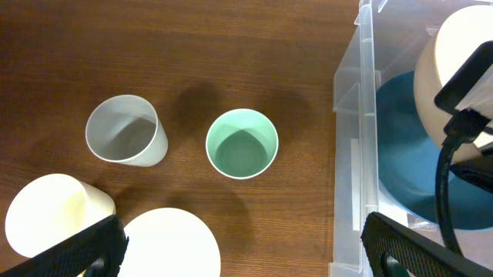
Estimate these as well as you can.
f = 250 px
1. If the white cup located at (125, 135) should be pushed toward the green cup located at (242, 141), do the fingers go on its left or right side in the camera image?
Left.
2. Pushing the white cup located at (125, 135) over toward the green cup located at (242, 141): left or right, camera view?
Right.
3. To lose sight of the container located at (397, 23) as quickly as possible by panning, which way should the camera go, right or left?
Left.
